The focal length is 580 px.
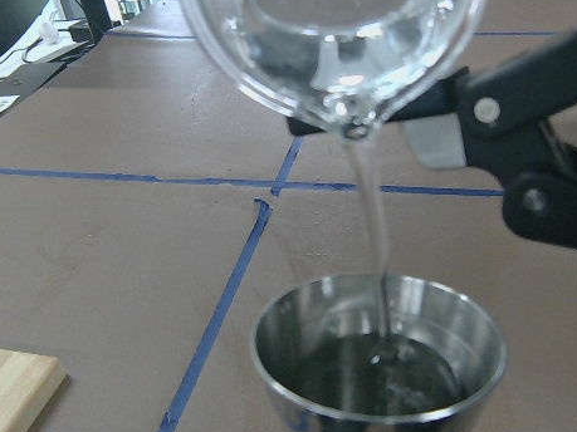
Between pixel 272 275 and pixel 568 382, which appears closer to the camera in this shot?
pixel 568 382

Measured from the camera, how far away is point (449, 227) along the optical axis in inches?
19.13

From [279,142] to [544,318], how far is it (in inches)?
13.33

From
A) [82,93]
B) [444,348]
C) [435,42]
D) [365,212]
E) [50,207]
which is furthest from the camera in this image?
[82,93]

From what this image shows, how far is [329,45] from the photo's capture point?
115mm

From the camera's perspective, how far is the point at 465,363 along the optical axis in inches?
6.06

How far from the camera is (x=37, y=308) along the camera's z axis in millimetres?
468

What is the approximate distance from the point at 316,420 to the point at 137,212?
1.365 ft

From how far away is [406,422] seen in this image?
127 millimetres

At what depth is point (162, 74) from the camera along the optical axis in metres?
0.824

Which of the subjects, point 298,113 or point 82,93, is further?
point 82,93

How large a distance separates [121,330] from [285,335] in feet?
0.892

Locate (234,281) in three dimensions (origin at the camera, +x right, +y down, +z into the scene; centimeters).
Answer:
(-4.2, 5.2, 46.5)

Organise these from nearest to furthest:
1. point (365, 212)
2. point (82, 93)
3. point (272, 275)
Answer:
point (272, 275) < point (365, 212) < point (82, 93)

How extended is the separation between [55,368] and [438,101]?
1.164ft

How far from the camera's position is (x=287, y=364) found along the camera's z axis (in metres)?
0.198

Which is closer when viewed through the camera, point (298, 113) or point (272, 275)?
point (298, 113)

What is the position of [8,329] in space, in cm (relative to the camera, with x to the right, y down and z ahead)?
(-21.0, 8.5, 45.2)

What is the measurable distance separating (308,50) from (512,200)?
0.051 metres

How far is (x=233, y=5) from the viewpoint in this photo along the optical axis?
0.114 meters

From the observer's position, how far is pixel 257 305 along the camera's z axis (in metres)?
0.441

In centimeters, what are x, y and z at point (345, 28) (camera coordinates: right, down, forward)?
(1.1, -3.7, 11.4)
